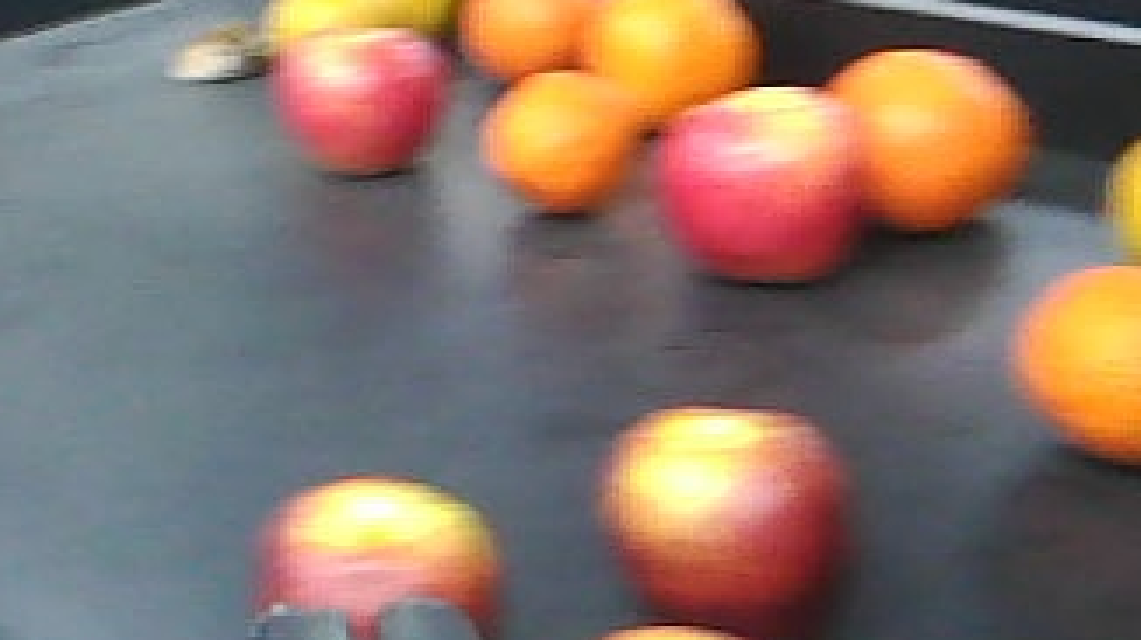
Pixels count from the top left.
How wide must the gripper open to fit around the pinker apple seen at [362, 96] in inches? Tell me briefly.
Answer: The pinker apple seen at [362, 96] measures 4.1 inches across.
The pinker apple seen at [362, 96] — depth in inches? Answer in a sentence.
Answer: Judging by eye, the pinker apple seen at [362, 96] is 39.4 inches from the camera.
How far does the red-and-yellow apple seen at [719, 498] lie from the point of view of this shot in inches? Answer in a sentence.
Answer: The red-and-yellow apple seen at [719, 498] sits 20.7 inches from the camera.
